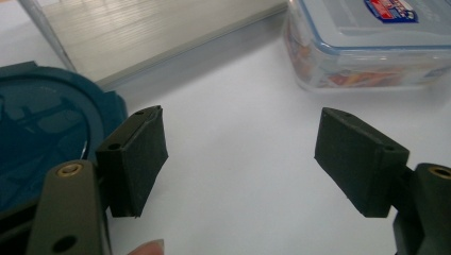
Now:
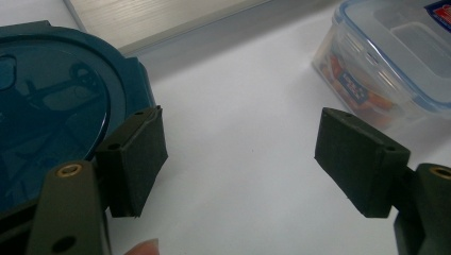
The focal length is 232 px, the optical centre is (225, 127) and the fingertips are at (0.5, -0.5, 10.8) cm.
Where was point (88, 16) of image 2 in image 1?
[74, 50]
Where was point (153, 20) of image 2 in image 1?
[135, 51]
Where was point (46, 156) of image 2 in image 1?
[39, 180]
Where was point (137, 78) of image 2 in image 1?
[115, 109]
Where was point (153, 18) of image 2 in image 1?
[135, 49]
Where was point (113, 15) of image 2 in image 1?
[98, 48]
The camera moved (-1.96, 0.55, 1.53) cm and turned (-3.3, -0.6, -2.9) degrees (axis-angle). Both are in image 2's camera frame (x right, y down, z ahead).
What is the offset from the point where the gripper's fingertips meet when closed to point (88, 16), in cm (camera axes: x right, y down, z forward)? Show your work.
Match in image 1: (74, 50)
Lens distortion: small
Corrected for the turn = (74, 50) rotated by (3.3, 0.6, 2.9) degrees = (79, 28)
Parallax in y = 28 − 16 = 12 px
Pixels from centre = 28 − 127 = -99 px
Depth = (focal length × move down − pixels from centre × move ahead) / parallax = (232 × 0.55 − (-99) × 1.53) / 12 = (127.6 − (-151.47)) / 12 = 279.07 / 12 = 23.3 cm
Right of the camera ≈ -14.0 cm
Down from the camera ≈ -11.3 cm
From the fingertips = (right, down, depth) − fingertips = (-14.0, -11.3, 23.3) − (0.5, -0.5, 10.8) = (-14.5, -10.8, 12.5) cm
Would the fingertips close on that exact spot? no
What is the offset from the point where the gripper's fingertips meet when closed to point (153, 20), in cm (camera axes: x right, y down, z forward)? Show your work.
Match in image 1: (135, 51)
Lens distortion: small
Corrected for the turn = (135, 51) rotated by (3.3, 0.6, 2.9) degrees = (140, 32)
Parallax in x = 140 − 153 = -13 px
Pixels from centre = 140 − 225 = -85 px
Depth = (focal length × move right − pixels from centre × move ahead) / parallax = (232 × (-1.96) − (-85) × 1.53) / (-13) = (-454.72 − (-130.05)) / (-13) = -324.67 / (-13) = 25.0 cm
Right of the camera ≈ -7.8 cm
Down from the camera ≈ -11.7 cm
From the fingertips = (right, down, depth) − fingertips = (-7.8, -11.7, 25.0) − (0.5, -0.5, 10.8) = (-8.3, -11.2, 14.2) cm
Would the fingertips close on that exact spot? no
